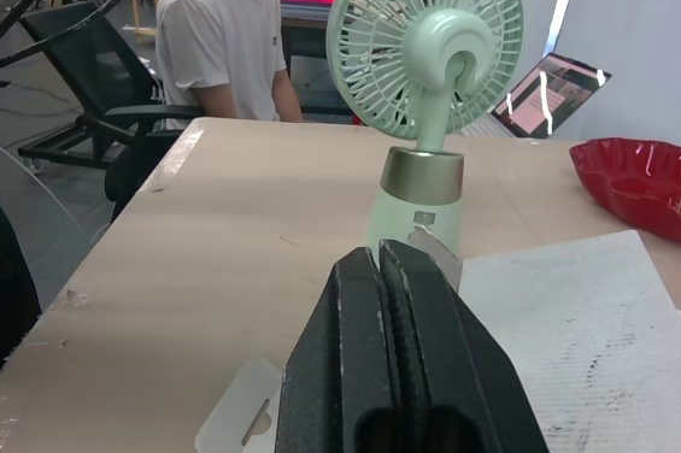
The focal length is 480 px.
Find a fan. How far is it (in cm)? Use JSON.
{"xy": [424, 30], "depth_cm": 33.0}
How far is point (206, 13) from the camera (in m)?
0.967
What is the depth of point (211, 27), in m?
0.982
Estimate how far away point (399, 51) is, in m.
0.355
